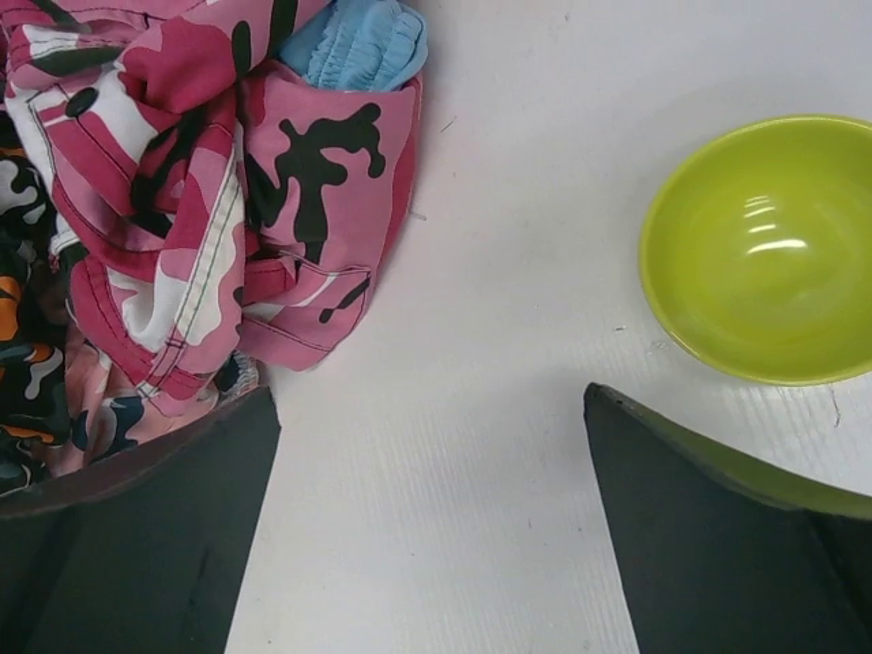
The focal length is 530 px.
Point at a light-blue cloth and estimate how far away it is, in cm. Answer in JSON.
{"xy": [357, 41], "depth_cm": 29.7}
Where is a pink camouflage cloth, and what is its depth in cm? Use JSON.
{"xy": [205, 205], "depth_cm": 27.8}
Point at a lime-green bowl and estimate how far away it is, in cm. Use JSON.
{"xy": [765, 245], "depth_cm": 24.7}
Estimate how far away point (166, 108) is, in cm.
26.3
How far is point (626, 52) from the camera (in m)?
0.30
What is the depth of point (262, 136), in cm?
29.8
